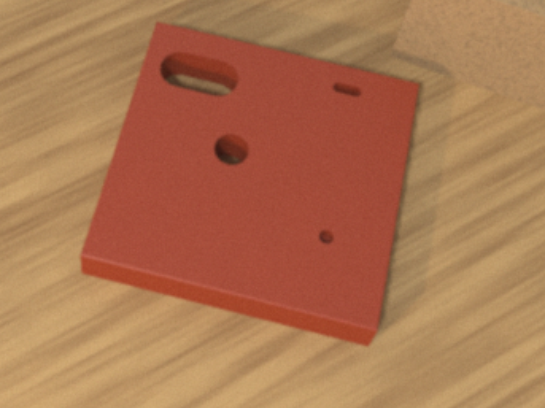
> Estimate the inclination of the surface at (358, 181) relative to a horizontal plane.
about 0 deg
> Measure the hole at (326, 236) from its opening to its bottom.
about 0.5 centimeters
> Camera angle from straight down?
about 27 deg
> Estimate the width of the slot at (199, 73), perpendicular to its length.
about 1.6 centimeters
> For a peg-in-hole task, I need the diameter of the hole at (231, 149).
about 1.3 centimeters
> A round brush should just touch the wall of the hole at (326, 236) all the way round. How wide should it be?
about 0.5 centimeters
